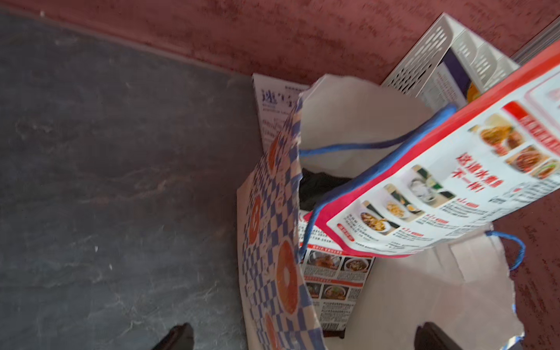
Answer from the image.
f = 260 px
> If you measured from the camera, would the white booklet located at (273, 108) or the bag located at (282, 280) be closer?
The bag.
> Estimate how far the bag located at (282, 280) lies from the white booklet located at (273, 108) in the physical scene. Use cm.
45.5 cm.
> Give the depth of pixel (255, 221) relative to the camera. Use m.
0.260 m.
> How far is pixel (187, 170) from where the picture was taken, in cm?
45.4 cm.
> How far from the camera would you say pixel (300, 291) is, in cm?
15.5 cm.
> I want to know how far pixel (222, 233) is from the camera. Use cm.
42.3 cm.
